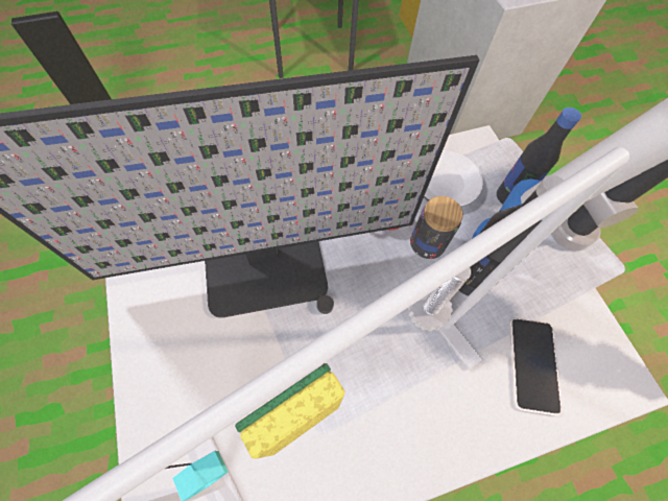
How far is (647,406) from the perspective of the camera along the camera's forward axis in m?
0.66

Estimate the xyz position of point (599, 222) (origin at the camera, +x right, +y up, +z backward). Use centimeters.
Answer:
(46.3, 4.8, -68.5)

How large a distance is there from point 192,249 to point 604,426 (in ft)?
2.39

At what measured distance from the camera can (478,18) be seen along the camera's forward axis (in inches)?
55.77

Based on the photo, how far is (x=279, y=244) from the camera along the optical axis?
67.2cm

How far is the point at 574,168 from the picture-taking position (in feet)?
1.76

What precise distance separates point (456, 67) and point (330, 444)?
0.56m

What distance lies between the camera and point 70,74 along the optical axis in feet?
4.65

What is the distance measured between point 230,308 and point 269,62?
1861mm

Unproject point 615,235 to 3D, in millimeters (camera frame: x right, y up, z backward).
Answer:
(1236, 67, -1726)

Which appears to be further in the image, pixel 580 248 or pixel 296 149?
pixel 580 248

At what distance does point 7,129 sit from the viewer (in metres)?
0.36

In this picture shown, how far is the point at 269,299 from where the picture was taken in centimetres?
71.2

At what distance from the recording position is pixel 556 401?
0.65 m

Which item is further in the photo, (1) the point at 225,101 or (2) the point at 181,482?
(1) the point at 225,101

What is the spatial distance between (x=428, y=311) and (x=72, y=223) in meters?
0.46

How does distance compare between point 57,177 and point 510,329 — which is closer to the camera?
point 57,177

